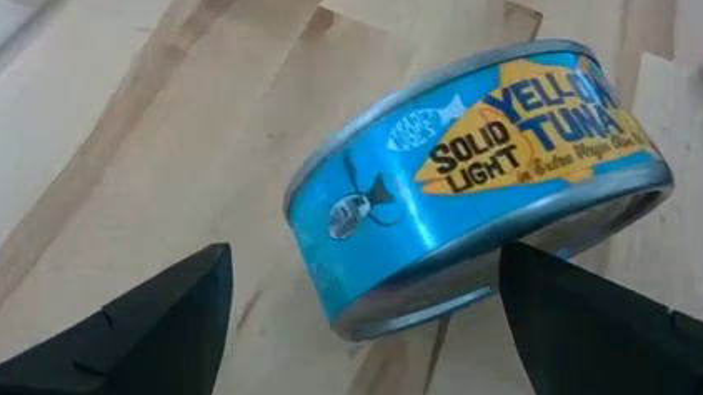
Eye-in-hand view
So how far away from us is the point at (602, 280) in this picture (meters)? 0.091 m
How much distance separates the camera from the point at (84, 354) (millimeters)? 61 mm
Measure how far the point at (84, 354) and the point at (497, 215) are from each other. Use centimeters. 6.6 cm
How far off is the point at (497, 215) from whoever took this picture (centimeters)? 9.4 cm
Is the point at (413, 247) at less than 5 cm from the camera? no
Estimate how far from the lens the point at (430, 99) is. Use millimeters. 101 mm
